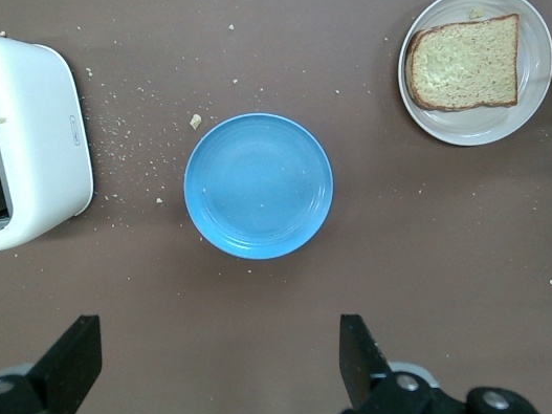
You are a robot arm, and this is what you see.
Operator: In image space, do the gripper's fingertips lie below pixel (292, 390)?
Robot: No.
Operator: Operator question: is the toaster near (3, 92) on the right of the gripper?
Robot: No.
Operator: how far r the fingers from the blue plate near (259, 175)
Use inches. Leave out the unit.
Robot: 15.6
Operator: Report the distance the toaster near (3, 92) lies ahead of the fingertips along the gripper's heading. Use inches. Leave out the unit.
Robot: 9.2
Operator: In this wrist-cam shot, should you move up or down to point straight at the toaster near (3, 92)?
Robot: up
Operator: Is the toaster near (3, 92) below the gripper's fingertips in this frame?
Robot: No.
